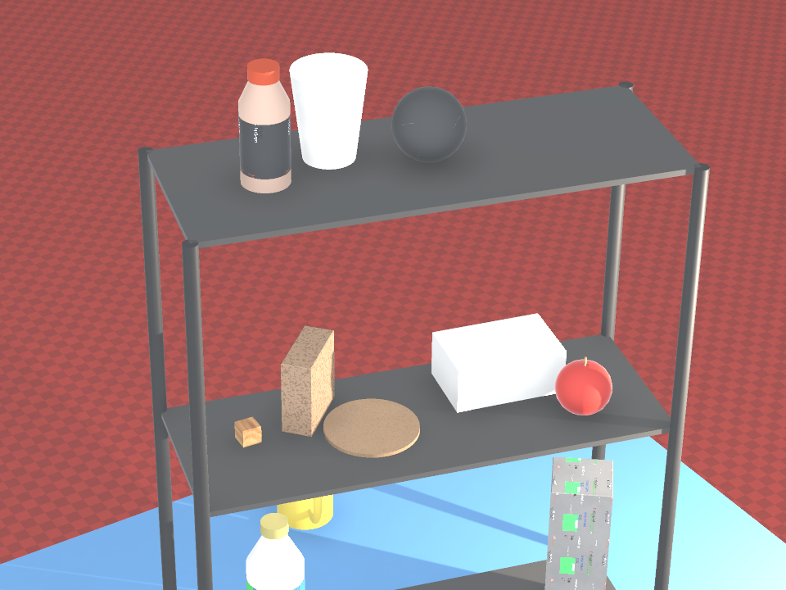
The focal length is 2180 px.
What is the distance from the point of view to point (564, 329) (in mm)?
4649

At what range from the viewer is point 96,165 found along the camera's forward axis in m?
5.25

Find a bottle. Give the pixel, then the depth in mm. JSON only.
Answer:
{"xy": [275, 558], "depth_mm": 2324}

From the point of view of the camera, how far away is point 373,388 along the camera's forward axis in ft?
7.60

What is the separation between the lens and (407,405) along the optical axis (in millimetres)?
2292

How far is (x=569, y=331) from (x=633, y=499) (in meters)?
1.98

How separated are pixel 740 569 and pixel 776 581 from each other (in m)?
0.04

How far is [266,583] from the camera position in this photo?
7.641ft

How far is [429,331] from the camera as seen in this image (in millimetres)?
4638

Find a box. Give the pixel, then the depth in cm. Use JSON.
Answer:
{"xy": [497, 362], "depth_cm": 226.6}

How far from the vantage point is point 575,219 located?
5055 mm

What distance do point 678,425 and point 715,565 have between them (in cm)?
37.0

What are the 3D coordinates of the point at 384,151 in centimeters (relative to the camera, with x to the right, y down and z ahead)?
(-0.8, -14.0, 212.5)

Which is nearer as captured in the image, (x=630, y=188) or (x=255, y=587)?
(x=255, y=587)

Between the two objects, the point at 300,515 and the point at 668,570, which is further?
the point at 300,515

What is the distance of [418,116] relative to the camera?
2060 mm

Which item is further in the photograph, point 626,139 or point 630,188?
point 630,188

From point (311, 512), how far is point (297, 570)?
0.26 meters

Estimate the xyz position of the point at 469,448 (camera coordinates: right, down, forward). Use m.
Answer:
(0.078, 0.157, 2.227)
